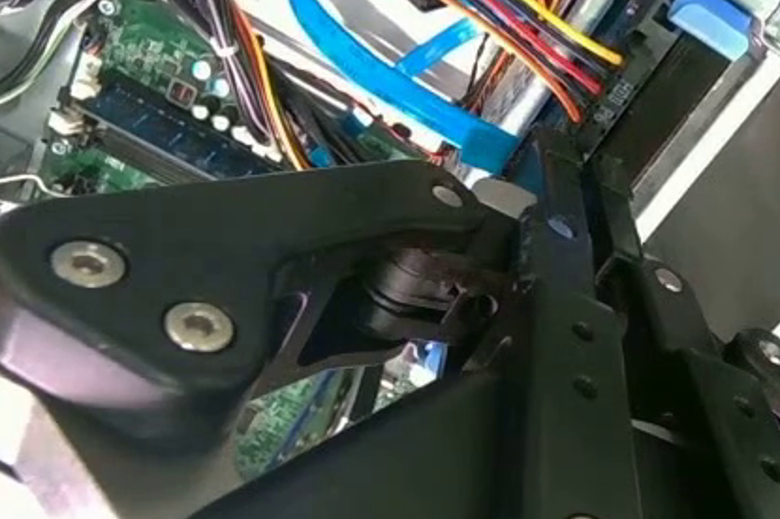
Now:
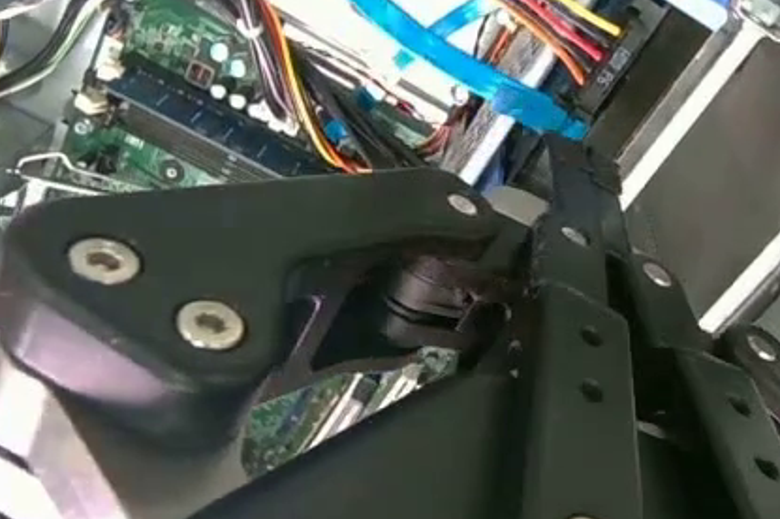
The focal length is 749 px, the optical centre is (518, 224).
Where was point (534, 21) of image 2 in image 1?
[523, 48]
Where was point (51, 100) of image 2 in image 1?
[29, 117]
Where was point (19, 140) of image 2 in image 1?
out of view
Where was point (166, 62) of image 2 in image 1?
[147, 80]
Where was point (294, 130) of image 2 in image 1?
[278, 155]
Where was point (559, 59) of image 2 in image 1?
[551, 92]
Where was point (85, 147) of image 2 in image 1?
[62, 169]
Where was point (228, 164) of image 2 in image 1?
hidden
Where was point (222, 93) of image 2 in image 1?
[205, 113]
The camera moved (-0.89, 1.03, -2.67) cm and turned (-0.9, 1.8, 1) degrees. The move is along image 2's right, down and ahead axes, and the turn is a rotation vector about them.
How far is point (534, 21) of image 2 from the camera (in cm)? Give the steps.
Same point in image 1: (523, 48)
Lens distortion: small
With the camera's turn undone = (523, 48) rotated by (0.9, -1.8, -1) degrees = (496, 36)
Shift in x = 496 - 534 = -38 px
Pixels from centre = 496 - 518 = -22 px
Depth = (focal length × move right - pixels from centre × move ahead) / shift = (749 × (-0.89) - (-22) × (-2.67)) / (-38) = (-666.61 - 58.74) / (-38) = -725.35 / (-38) = 19.1 cm
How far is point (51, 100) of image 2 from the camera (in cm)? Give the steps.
Same point in image 1: (29, 117)
Lens distortion: too large to triangulate
Depth by eye ≈ 35.2 cm
